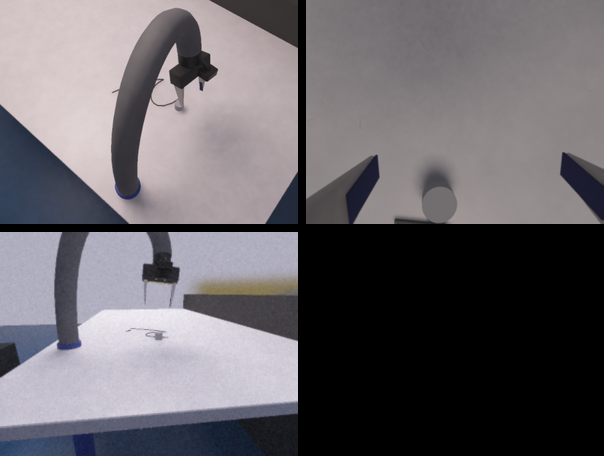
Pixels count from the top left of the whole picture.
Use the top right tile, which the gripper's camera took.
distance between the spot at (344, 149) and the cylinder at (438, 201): 0.12 m.
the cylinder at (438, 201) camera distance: 0.24 m.
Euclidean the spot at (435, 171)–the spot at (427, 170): 0.01 m.
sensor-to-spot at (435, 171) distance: 0.28 m.
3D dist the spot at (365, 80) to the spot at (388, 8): 0.09 m.
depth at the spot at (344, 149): 0.27 m.
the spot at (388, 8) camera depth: 0.29 m.
